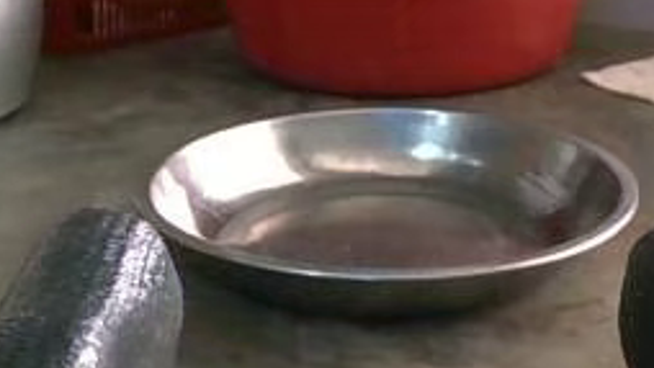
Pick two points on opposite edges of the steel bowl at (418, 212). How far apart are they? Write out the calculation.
Actual span: about 17.4 cm
Endpoints: (150, 212), (632, 212)
Span in pixels = 632 - 150 = 482 px
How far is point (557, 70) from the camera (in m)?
0.670
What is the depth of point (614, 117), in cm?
57.2
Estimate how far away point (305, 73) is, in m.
0.631
